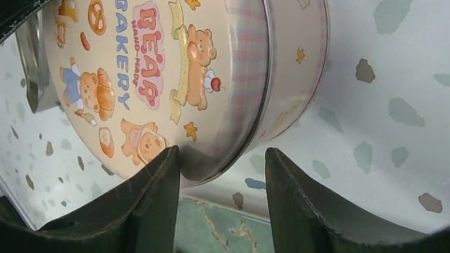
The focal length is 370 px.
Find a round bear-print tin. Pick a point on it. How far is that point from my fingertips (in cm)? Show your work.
Where the fingertips would meet: at (223, 156), depth ≈ 14.9 cm
Round bear-print tin: at (185, 38), depth ≈ 13.2 cm
Forward = object depth − fingertip depth = 13.2 − 14.9 = -1.7 cm
Right of the fingertips ≈ -1.4 cm
Down from the fingertips ≈ -4.4 cm
Distance = √(forward² + right² + down²) = √((-1.7)² + (-1.4)² + (-4.4)²) = 4.9 cm
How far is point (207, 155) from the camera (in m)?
0.140
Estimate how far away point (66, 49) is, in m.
0.181
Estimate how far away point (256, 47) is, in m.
0.124
